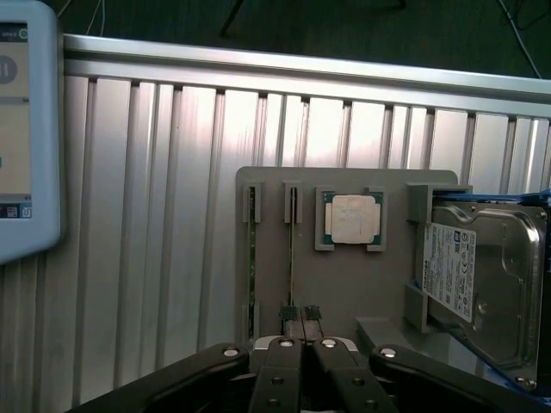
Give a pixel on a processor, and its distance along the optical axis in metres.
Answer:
[353, 218], 0.302 metres

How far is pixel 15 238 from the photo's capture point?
28.5cm

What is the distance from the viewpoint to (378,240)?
30.6cm

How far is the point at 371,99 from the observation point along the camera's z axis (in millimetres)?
318

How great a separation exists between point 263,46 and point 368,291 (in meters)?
0.995

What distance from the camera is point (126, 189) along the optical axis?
0.320m

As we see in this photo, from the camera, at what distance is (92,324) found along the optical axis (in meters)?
0.326

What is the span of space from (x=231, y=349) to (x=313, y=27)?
119.2cm

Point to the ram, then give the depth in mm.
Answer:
(292,259), 307 mm

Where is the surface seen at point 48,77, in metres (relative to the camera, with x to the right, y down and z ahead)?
(-0.191, -0.113, 0.283)

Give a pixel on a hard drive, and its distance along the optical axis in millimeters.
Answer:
(482, 275), 213 millimeters

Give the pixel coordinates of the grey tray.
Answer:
(344,293)

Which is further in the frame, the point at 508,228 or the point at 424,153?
the point at 424,153

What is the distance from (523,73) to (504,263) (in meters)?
1.255

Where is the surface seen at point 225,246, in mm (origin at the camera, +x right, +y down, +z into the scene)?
(-46, 34, 322)

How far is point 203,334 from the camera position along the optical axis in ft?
1.072

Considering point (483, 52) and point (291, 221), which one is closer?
point (291, 221)

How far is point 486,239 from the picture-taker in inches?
8.27

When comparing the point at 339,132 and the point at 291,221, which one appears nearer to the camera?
the point at 291,221

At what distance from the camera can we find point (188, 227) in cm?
32.2

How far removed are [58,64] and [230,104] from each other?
0.151m
